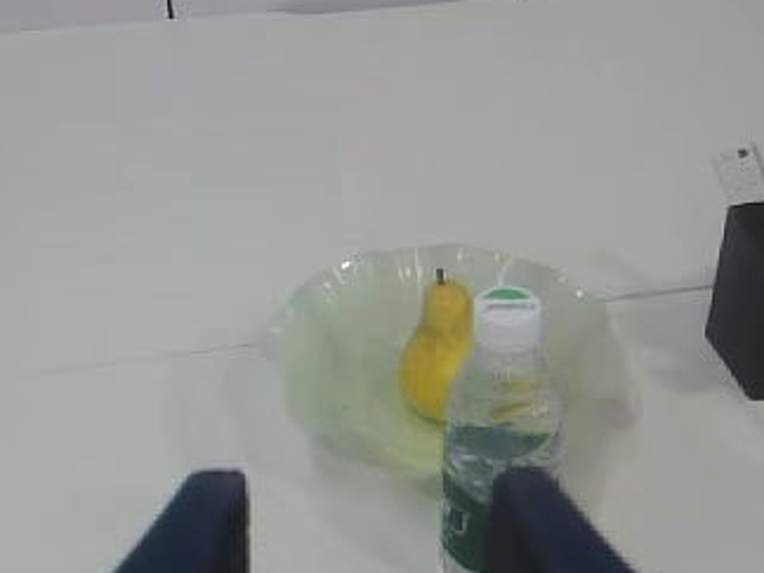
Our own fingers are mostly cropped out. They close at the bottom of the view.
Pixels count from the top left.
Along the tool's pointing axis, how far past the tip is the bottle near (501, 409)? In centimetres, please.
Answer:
Around 38 cm.
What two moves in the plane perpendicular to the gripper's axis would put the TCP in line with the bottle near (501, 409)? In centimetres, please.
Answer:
Right: 7 cm / down: 19 cm.
